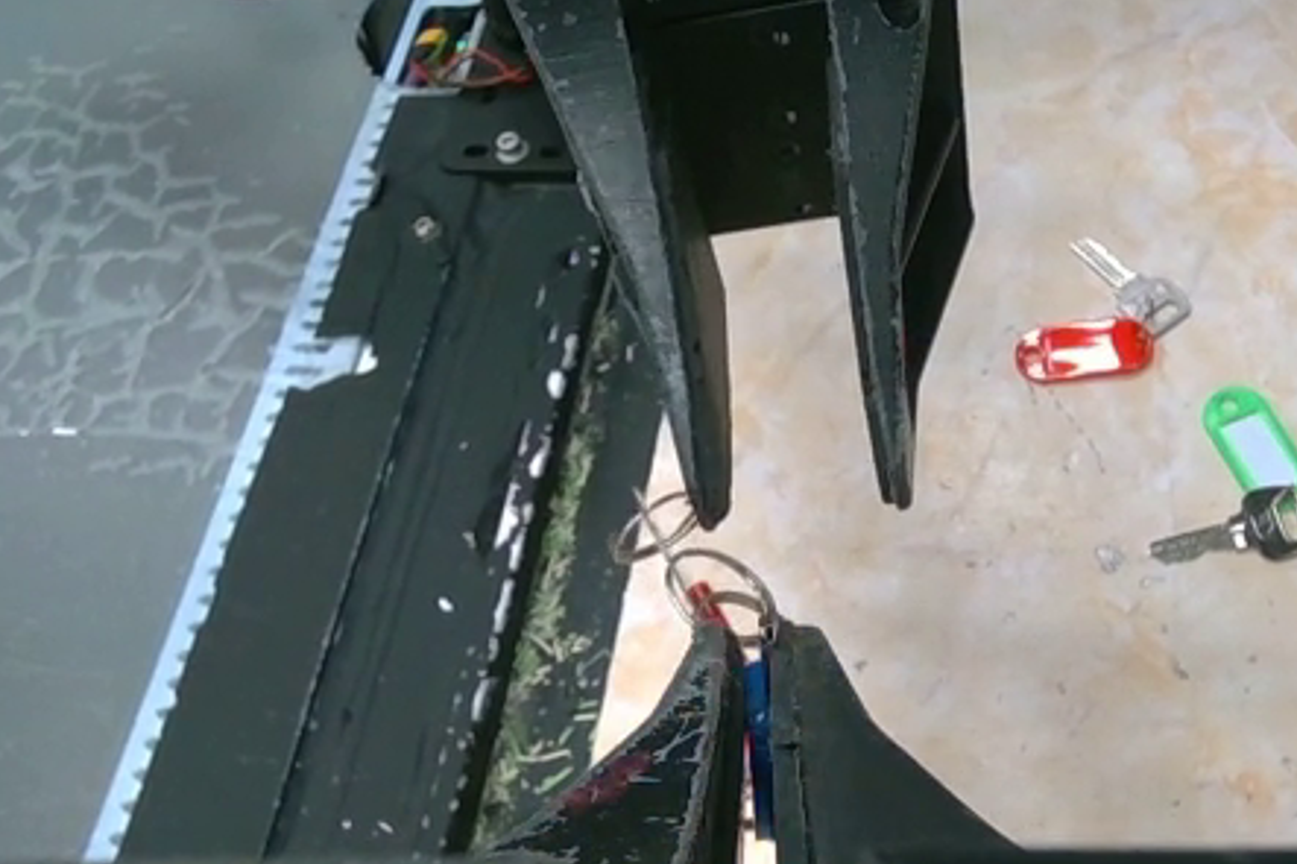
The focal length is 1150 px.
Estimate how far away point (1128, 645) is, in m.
0.368
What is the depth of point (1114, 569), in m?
0.380
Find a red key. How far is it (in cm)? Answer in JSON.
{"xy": [1073, 352], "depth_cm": 41.3}
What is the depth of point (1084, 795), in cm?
35.0
